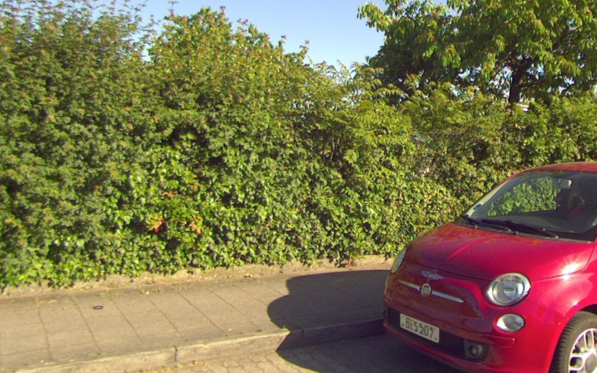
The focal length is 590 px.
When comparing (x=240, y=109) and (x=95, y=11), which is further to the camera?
(x=240, y=109)

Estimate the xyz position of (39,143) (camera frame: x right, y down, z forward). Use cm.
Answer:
(-239, -39, 560)

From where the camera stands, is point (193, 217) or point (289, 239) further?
point (289, 239)

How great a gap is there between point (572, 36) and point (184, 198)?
7.15 m

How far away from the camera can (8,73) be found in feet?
17.0

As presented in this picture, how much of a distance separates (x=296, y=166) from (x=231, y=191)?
774mm

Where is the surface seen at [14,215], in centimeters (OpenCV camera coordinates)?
(-249, 24, 538)

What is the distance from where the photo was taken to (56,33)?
550 cm

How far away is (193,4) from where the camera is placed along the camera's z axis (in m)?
6.72

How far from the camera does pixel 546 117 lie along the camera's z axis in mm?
8822

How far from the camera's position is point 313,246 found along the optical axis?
22.8 ft

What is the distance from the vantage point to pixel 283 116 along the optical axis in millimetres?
7098

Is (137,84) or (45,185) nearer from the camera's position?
(45,185)

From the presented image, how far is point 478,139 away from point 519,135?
24.4 inches

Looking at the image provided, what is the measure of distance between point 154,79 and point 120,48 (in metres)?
0.82

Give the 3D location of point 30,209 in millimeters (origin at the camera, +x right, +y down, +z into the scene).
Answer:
(-2400, 190, 5482)

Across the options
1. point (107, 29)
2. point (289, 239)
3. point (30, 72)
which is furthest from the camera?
point (289, 239)

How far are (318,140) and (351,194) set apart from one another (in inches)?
30.5

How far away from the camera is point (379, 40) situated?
10953mm

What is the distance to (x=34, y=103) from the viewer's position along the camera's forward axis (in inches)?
217

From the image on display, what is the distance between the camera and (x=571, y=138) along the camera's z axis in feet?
28.2

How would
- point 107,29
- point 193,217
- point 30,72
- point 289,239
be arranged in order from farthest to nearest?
1. point 289,239
2. point 193,217
3. point 107,29
4. point 30,72

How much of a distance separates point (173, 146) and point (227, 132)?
0.57 m
